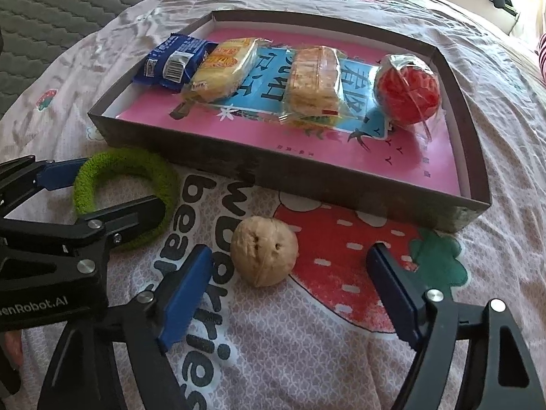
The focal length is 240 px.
1. Nudging the red wrapped ball so it sits nearer the image's vertical centre line means moving it which way, left or right? Format: JSON
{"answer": "left"}
2. When the walnut is pulled away from the red wrapped ball, which side of the walnut goes first, right or left? Format: JSON
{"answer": "left"}
3. A scan reads the image's pixels row by row starting from the bottom. Which does it reach first, the red wrapped ball or the walnut? Format: JSON
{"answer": "the walnut"}
4. If the photo is trimmed a little at a time from the bottom, which of the walnut or the red wrapped ball gets cut off first? Format: JSON
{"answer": "the walnut"}
